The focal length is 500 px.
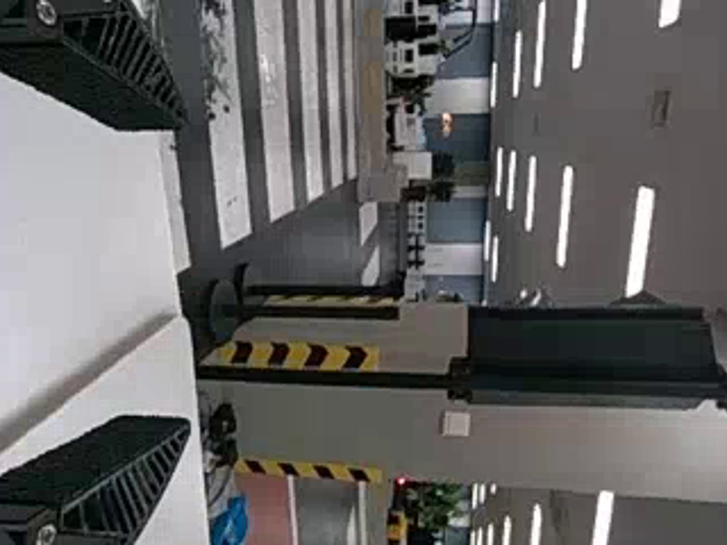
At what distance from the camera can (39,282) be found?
1.310ft

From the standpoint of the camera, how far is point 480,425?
2.34m

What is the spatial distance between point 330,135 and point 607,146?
2670 millimetres

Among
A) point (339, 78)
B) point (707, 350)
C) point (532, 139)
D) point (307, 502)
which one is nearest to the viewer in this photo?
point (707, 350)

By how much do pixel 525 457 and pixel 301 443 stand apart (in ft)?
3.62

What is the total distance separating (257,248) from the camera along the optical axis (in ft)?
9.70

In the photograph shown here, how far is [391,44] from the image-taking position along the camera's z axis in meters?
8.36

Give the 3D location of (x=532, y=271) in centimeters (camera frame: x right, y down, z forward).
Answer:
(270.9, -1.7, 785.5)

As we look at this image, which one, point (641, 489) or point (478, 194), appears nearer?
point (641, 489)

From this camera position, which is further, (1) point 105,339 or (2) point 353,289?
(2) point 353,289

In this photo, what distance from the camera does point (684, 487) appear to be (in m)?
2.27

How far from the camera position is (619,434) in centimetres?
225.1

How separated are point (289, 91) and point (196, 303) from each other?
1.93 meters

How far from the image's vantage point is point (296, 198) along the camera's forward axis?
372.3cm

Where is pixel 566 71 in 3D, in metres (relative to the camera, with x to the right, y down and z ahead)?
(2.565, -2.540, 6.142)

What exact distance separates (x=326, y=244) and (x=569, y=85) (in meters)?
3.80

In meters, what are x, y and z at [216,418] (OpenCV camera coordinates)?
(-0.693, 0.694, 2.343)

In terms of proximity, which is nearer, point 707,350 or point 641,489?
point 707,350

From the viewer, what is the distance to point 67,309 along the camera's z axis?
1.410ft

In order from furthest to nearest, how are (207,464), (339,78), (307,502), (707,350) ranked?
(339,78)
(307,502)
(207,464)
(707,350)

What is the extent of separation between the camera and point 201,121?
2.22m

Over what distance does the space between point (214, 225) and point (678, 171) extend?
3.03 metres

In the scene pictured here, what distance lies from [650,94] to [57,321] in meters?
4.38
